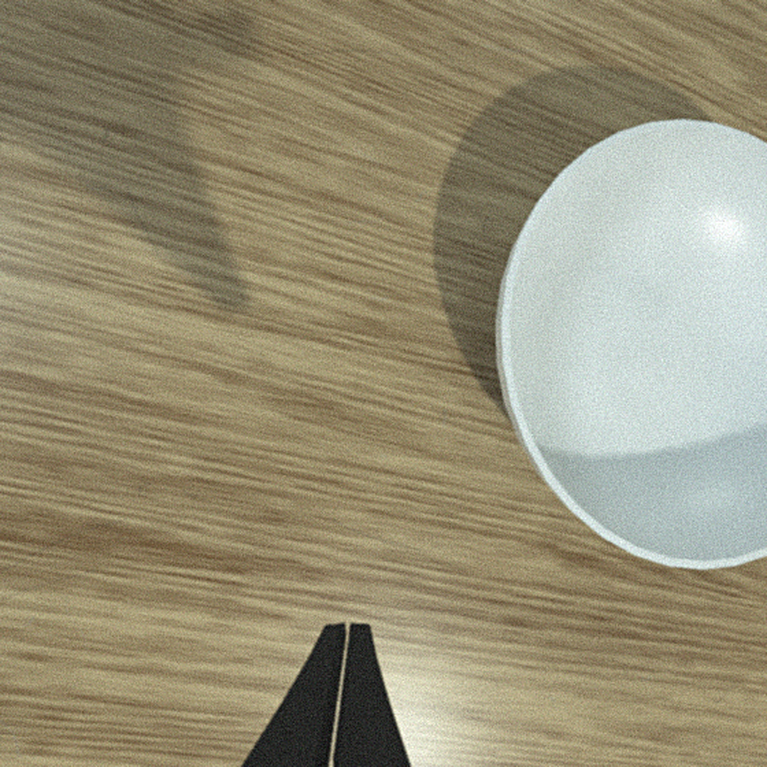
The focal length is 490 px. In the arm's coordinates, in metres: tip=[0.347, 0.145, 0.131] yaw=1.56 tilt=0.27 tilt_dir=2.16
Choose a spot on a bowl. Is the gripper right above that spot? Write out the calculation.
Bowl: at (648, 341)
Where the gripper would land: (317, 526)
Error right in the picture ≈ 0.158 m
Error up in the picture ≈ 0.078 m
Picture right, in the arm's axes = (cos(yaw), sin(yaw)) = (cos(1.56), sin(1.56)) = (0.011, 1.000)
Picture up, in the arm's axes = (-sin(yaw), cos(yaw)) = (-1.000, 0.011)
Move = error right × picture right + error up × picture up = 0.158 × (0.011, 1.000) + 0.078 × (-1.000, 0.011) = (-0.076, 0.159) m
Goal = tip + move = (0.347, 0.145) + (-0.076, 0.159) = (0.271, 0.304) m
Length of the move = √((-0.076)² + 0.159²) = 0.176 m
Lined up (within 0.02 m)? 0.176 ≥ 0.02, so no
